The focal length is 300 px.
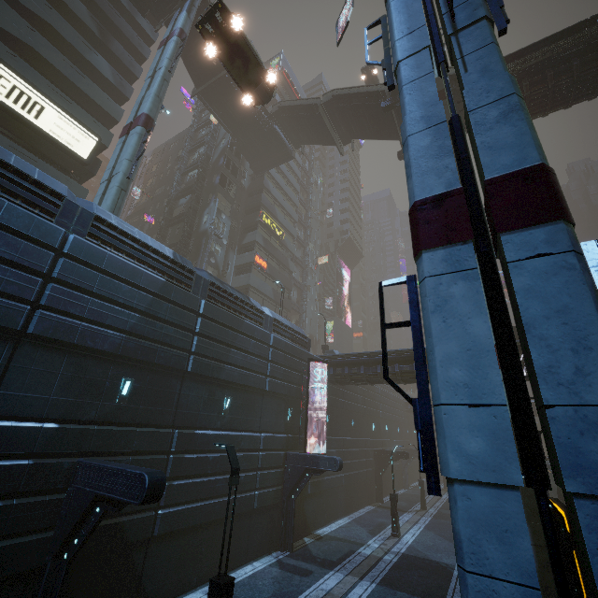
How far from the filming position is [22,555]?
7973mm

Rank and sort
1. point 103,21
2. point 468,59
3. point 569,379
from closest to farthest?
point 569,379 < point 468,59 < point 103,21

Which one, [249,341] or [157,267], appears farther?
[249,341]

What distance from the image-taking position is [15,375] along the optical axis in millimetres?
8570

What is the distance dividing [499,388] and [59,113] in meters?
28.9

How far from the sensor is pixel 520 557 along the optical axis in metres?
3.29

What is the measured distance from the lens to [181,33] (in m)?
20.6

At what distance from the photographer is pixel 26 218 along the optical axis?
921 cm

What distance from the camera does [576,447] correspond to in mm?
3357

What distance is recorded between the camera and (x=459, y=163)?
6.11 m

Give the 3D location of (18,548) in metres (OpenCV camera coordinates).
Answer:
(-7.43, 6.62, 7.91)

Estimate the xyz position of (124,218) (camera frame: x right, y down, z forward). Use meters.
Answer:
(-25.75, -11.94, 44.19)

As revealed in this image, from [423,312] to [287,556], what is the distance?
1781cm

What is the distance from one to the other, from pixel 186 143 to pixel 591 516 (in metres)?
46.4

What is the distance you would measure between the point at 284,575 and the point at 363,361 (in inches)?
541

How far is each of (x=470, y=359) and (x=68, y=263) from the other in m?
11.8

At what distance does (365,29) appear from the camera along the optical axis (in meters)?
9.37

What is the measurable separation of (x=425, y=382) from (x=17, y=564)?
11417 mm

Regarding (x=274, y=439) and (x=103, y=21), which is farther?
(x=103, y=21)

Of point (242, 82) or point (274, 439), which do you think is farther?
point (274, 439)

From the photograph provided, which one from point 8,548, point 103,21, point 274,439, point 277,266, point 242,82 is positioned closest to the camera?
point 8,548

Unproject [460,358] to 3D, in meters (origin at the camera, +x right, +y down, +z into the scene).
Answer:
(2.31, 0.85, 4.28)

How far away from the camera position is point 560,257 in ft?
13.5
